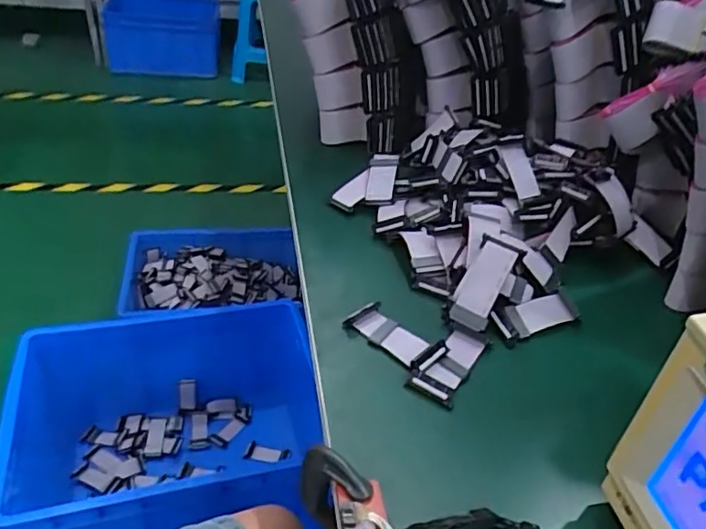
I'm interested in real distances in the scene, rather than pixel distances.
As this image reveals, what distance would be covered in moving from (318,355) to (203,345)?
34.56 inches

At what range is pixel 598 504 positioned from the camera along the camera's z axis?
44.4 centimetres

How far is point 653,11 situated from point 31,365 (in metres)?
1.20

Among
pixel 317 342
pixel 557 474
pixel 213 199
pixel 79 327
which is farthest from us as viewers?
pixel 213 199

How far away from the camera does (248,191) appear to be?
243.6cm

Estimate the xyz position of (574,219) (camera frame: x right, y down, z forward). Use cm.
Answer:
(24.7, -5.0, 66.2)

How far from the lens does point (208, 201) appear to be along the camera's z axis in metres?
2.46

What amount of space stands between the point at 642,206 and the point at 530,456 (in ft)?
1.38

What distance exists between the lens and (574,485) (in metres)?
0.46

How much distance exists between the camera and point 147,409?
1374mm

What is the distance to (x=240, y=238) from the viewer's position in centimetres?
174.1

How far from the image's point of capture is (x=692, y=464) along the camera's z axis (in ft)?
1.14

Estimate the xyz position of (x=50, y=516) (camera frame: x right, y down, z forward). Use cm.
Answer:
(-45.0, 37.6, 88.4)

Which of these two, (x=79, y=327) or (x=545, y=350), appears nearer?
(x=545, y=350)

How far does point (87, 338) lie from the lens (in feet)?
4.15

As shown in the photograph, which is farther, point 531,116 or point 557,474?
point 531,116

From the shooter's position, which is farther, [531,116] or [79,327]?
[79,327]

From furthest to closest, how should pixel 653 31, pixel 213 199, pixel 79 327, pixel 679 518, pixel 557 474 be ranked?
pixel 213 199, pixel 79 327, pixel 653 31, pixel 557 474, pixel 679 518

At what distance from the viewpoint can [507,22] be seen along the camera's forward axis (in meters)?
0.74

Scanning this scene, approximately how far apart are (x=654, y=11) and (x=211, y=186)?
80.79 inches

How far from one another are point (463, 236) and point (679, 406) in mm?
313

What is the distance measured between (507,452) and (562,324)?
0.17m

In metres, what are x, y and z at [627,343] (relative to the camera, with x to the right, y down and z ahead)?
(0.269, 0.077, 0.580)
